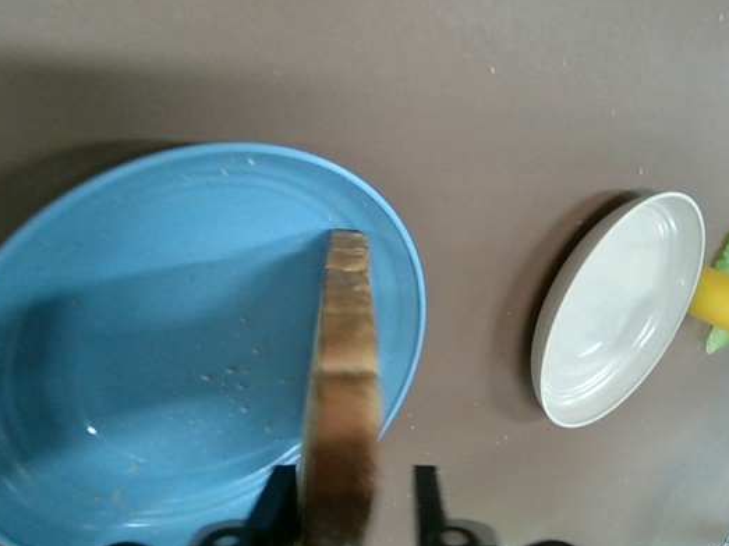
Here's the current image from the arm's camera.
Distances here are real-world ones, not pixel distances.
Query: Point (463, 268) from point (563, 49), distance? Reply in plain English.
Result: I'd say 0.134 m.
Query: For point (563, 49) and the blue plate at (121, 399), how much farther from the camera is the first? Reply in plain English.
Result: Depth difference is 0.072 m.
Query: camera to point (420, 57) distance pls
Reply in plain English.
Result: The depth is 0.251 m.
Query: So how far away from us is point (397, 160) in this picture? Reply in plain English.
Result: Depth: 0.266 m.
